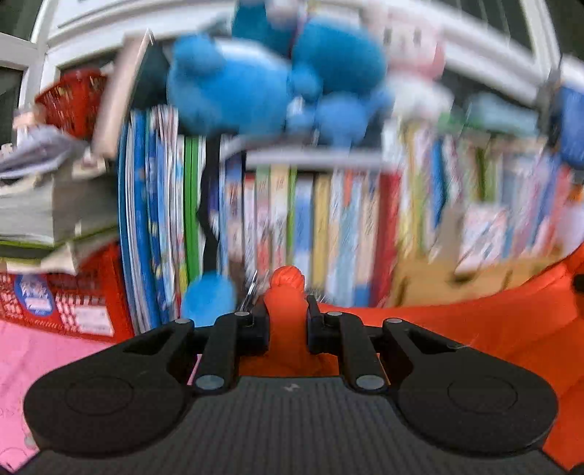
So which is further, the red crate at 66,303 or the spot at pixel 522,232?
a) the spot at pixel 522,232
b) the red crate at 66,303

a)

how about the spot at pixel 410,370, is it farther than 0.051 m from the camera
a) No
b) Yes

b)

